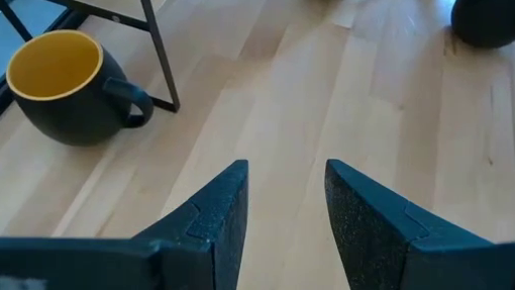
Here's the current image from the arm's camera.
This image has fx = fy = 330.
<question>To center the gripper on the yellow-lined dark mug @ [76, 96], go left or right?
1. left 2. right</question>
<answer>1</answer>
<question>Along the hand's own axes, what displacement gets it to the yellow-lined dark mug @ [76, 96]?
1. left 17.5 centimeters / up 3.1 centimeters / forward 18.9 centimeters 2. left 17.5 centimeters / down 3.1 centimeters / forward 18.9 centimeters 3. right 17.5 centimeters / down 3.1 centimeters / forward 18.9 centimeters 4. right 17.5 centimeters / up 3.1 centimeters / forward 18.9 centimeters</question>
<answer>2</answer>
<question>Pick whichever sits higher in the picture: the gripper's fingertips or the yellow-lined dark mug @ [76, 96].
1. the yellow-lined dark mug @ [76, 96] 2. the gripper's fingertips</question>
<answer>1</answer>
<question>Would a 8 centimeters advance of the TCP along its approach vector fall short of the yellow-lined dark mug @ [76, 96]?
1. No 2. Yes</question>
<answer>2</answer>
